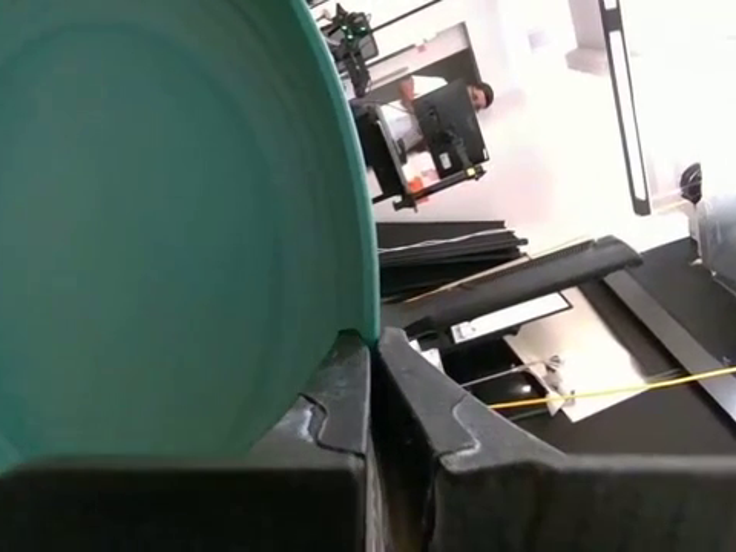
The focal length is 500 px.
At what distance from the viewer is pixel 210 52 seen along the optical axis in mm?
135

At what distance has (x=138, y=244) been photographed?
6.19 inches

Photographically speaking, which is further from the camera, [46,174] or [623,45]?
[623,45]

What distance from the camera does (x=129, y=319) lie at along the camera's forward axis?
0.533 feet

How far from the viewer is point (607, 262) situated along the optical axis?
1.776 m

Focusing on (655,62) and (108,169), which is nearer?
(108,169)

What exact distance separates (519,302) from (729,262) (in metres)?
2.521

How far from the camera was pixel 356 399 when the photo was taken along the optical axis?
7.2 centimetres

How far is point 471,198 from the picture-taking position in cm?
416.4

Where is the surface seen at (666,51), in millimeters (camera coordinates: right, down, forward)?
(1806, -1368, 3170)

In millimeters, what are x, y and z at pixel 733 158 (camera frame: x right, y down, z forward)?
(2136, -689, 3100)

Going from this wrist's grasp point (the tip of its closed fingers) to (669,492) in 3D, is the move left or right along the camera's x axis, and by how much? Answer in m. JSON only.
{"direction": "right", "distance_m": 0.020}

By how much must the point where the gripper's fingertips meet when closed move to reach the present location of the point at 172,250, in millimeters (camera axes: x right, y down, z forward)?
(-63, -26, 45)

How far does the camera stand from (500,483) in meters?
0.046

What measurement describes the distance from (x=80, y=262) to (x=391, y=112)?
2.900 meters

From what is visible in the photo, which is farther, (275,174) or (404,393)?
(275,174)

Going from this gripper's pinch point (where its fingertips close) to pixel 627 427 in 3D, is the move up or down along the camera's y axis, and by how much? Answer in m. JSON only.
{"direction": "down", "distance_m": 0.912}

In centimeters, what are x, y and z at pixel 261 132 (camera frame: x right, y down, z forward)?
(-3.0, -4.0, 13.8)

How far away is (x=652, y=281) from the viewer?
3972 mm

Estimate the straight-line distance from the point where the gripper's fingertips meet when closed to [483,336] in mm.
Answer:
3583

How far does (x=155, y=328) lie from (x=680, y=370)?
153.47 inches

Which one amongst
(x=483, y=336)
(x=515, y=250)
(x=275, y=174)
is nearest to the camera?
(x=275, y=174)

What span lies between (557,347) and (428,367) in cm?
402.2

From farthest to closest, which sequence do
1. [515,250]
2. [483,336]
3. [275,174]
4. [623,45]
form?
[515,250], [483,336], [623,45], [275,174]

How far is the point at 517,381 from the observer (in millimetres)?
3713

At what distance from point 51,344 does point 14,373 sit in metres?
0.021

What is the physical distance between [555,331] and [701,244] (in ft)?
3.867
